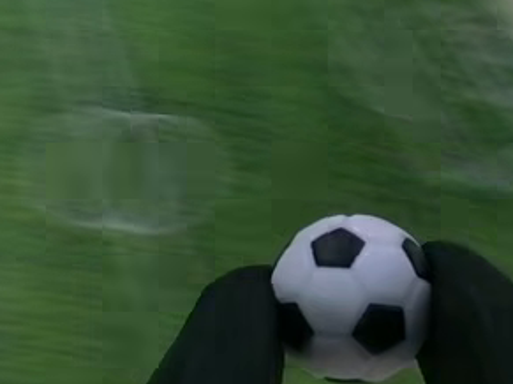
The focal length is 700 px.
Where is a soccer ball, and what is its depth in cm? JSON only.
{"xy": [353, 298], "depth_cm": 8.7}
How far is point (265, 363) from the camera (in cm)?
7.3
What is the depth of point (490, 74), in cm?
19.4
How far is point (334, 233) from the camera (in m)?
0.09
